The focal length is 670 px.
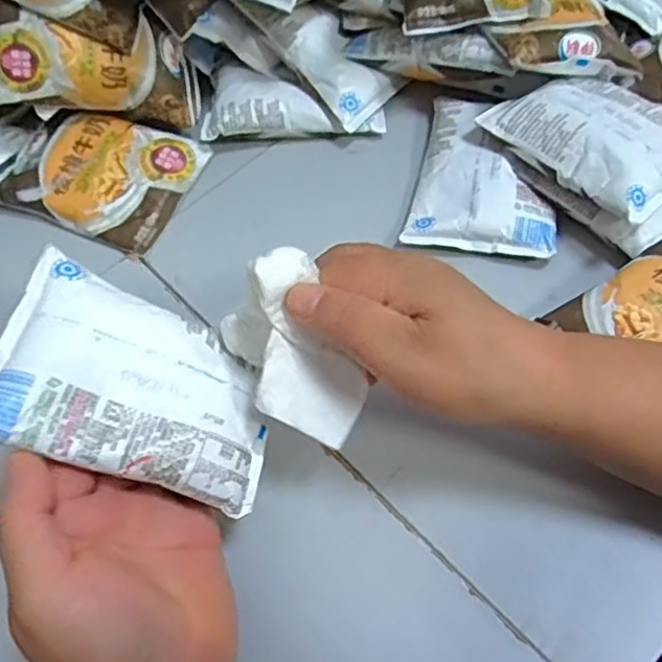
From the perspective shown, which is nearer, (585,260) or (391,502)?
(391,502)

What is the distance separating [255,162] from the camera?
19.93 inches

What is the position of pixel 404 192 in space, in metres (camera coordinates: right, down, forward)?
(0.053, -0.094, 0.468)

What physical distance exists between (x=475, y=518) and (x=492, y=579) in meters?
0.03

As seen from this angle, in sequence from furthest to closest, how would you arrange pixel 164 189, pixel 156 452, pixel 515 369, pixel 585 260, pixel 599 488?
pixel 164 189 > pixel 585 260 > pixel 599 488 > pixel 156 452 > pixel 515 369

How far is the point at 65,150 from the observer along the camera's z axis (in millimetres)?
502

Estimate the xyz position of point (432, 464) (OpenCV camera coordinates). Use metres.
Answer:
(0.057, 0.075, 0.363)

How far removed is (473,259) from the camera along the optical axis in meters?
0.42

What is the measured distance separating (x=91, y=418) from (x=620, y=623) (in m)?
0.27

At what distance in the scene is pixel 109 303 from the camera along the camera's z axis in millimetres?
326

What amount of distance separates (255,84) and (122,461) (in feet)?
1.01

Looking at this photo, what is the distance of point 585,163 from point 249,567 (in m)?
0.30

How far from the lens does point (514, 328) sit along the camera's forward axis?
27.9 centimetres

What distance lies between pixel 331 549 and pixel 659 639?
168 millimetres

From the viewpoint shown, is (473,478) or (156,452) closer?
(156,452)

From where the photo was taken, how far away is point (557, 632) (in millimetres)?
309

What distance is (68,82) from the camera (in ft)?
1.57

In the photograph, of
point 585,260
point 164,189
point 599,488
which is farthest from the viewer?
point 164,189

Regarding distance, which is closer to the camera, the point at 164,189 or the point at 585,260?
the point at 585,260

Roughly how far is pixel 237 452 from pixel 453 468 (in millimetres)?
119

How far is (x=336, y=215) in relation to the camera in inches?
18.85

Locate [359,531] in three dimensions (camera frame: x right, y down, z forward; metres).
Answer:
(0.016, 0.107, 0.348)

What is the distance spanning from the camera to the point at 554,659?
11.94 inches
